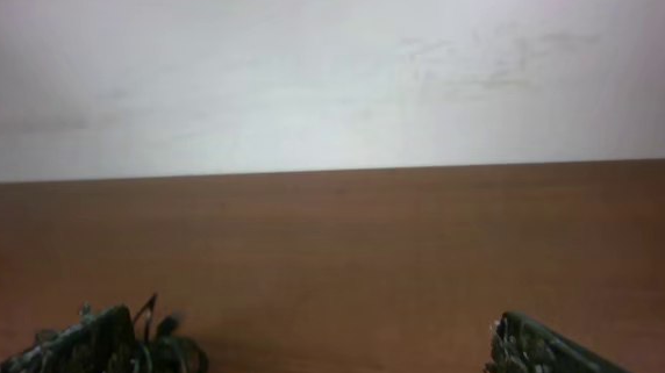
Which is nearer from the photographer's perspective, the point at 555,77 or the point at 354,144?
the point at 555,77

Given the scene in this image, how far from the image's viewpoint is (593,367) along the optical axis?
0.066 m

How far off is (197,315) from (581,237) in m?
0.448

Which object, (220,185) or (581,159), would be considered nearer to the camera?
(581,159)

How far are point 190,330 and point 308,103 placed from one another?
1.285 ft

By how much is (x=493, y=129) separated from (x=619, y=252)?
0.247 metres

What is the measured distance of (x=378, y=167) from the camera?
665mm

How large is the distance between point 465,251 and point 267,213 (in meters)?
0.289

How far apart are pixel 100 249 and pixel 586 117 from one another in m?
0.742

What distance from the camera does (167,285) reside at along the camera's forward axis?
1.505 ft

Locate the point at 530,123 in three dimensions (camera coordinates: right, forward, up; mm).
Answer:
(298, 579, 95)

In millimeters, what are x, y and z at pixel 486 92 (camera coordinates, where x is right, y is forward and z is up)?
(228, 568, 140)

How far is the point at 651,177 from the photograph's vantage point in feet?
1.750

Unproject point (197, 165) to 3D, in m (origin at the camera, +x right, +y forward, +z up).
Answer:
(-0.267, 0.732, 0.041)

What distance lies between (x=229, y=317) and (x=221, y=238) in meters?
0.156

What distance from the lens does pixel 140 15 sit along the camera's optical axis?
60.3cm

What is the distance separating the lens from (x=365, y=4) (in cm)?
54.1

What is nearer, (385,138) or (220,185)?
(385,138)

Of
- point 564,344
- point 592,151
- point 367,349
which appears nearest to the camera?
point 564,344

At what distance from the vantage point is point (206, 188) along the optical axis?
67.8 cm

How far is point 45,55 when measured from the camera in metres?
0.669

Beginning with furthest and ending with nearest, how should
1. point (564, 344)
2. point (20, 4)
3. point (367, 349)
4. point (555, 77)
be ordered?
point (20, 4) > point (555, 77) > point (367, 349) > point (564, 344)

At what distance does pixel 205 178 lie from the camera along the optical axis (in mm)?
718
